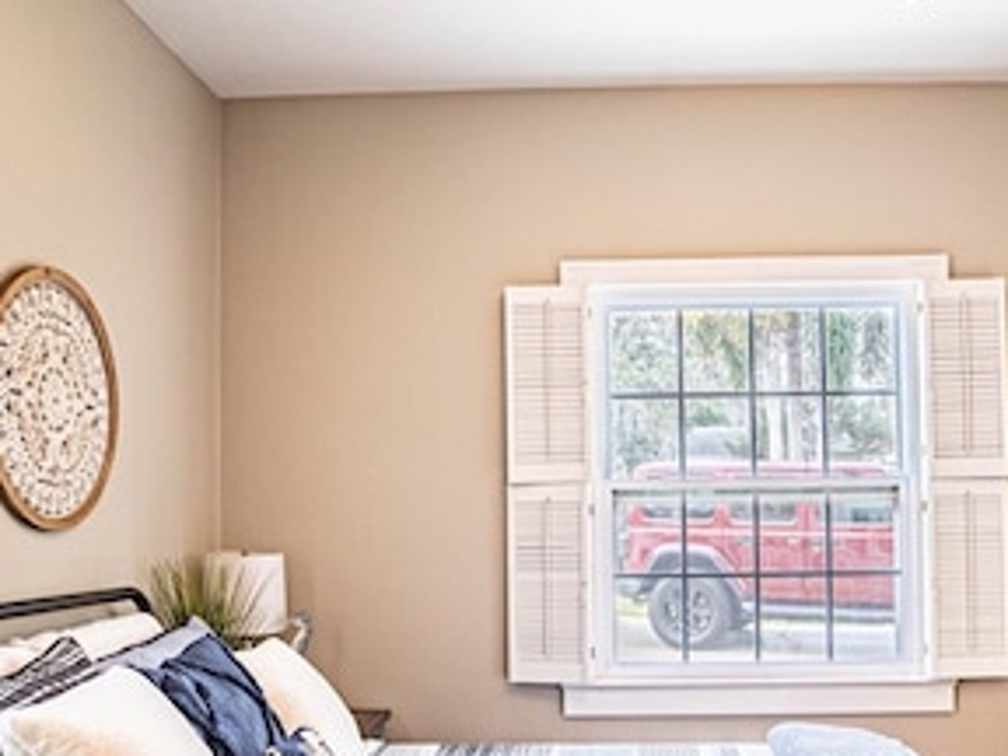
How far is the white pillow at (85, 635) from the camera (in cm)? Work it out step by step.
Edges: (19, 647), (155, 616)
Actual span ≈ 33.4 cm
Span in pixels = √((155 - 19)² + (647 - 616)²) = 139 px
Focal length ≈ 1080 px
Depth = focal length × actual span / span in pixels = 1080 × 33.4 / 139 = 259.5 cm
